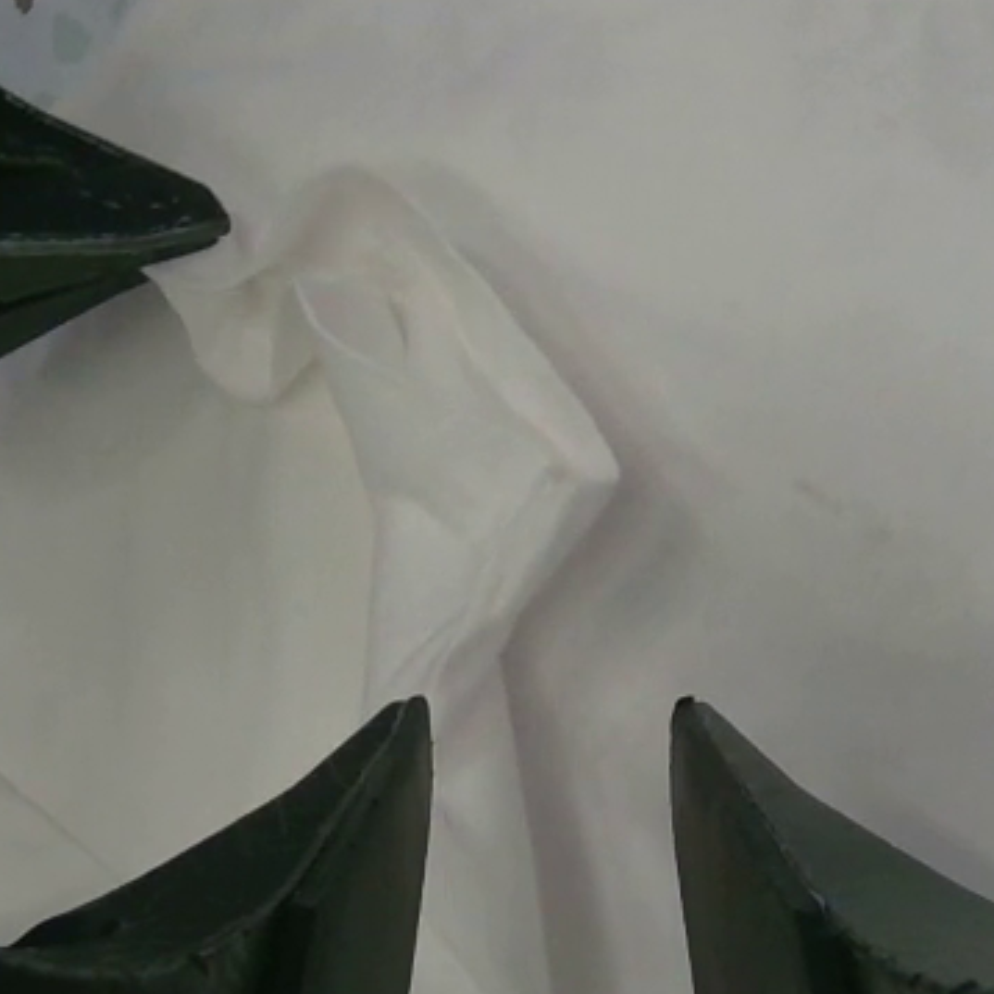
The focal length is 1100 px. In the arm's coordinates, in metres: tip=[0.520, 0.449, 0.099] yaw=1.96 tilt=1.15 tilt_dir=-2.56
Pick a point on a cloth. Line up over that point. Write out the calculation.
Cloth: at (959, 259)
Spot straight below the gripper: (695, 768)
Gap right in the picture ~ 0.057 m
Gap up in the picture ~ 0.094 m
Picture right, in the arm's axes = (cos(yaw), sin(yaw)) = (cos(1.96), sin(1.96)) = (-0.379, 0.925)
Picture up, in the arm's axes = (-sin(yaw), cos(yaw)) = (-0.925, -0.379)
Move = gap right * picture right + gap up * picture up = 0.057 * (-0.379, 0.925) + 0.094 * (-0.925, -0.379) = (-0.109, 0.017) m
Goal = tip + move = (0.520, 0.449) + (-0.109, 0.017) = (0.411, 0.466) m
Length of the move = sqrt((-0.109)**2 + 0.017**2) = 0.110 m
Already lined up (within 0.02 m)? 0.110 >= 0.02, so no
